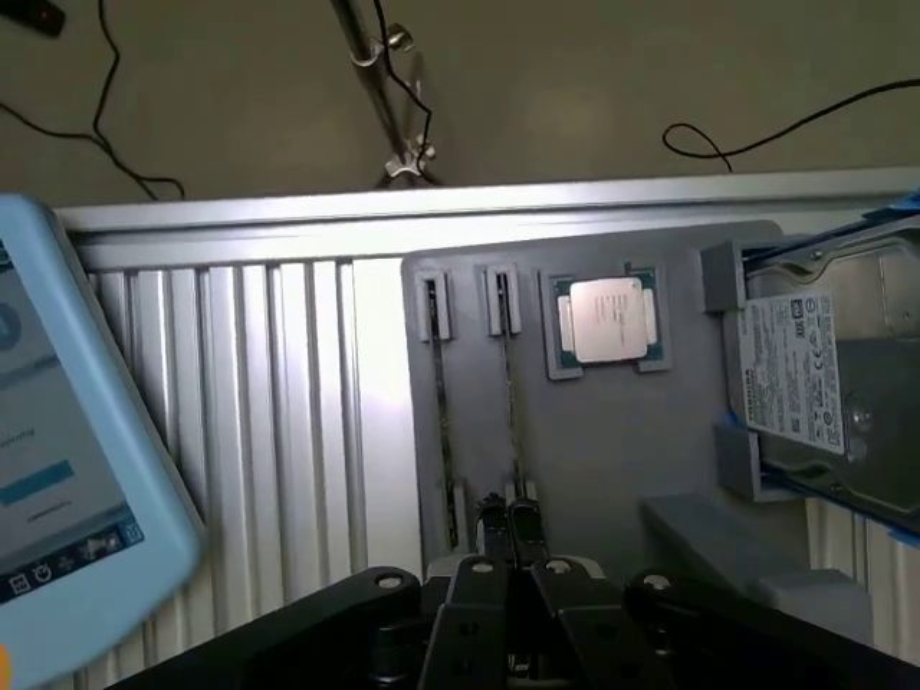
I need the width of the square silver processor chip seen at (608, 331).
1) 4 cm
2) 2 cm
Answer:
1
